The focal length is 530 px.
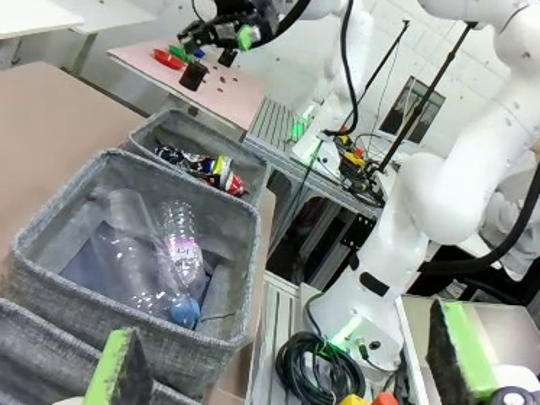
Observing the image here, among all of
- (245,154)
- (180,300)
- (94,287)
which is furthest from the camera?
(245,154)

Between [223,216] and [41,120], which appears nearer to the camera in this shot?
[223,216]

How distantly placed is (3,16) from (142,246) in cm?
92.3

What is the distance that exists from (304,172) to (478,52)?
6.770 feet

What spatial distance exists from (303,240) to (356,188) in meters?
0.56

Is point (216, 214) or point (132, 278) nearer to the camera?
point (132, 278)

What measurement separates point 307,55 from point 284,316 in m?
2.60

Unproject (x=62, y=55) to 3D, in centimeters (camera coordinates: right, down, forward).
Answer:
(-110.6, -78.2, 258.1)

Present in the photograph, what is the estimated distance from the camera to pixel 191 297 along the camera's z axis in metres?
0.63

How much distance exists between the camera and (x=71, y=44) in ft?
8.46

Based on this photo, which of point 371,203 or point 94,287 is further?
point 371,203

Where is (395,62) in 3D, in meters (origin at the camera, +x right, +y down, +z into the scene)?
(0.852, -0.940, 3.392)

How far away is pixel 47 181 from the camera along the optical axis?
67.5 centimetres

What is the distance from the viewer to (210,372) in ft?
1.42

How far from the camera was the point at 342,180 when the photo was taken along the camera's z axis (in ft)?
7.13

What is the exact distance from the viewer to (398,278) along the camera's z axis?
0.92m

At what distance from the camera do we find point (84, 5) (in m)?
2.27

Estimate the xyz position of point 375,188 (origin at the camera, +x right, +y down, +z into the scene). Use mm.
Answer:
(474, -61, 2322)

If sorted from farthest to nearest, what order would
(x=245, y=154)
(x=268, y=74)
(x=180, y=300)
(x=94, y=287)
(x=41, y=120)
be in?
1. (x=268, y=74)
2. (x=245, y=154)
3. (x=41, y=120)
4. (x=180, y=300)
5. (x=94, y=287)

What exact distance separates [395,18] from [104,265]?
124.77 inches

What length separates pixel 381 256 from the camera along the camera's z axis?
3.012 ft

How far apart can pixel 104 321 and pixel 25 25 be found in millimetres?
1110

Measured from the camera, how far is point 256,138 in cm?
212.9
